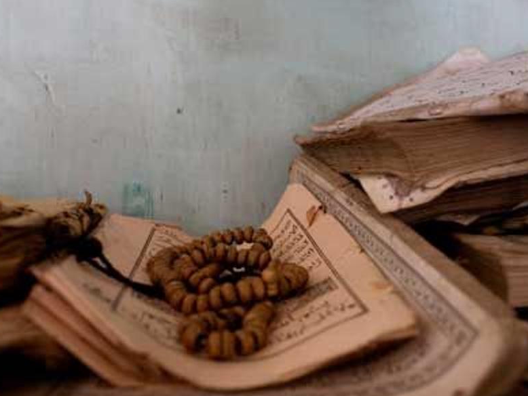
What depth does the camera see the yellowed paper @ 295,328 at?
The depth is 14.9 in.

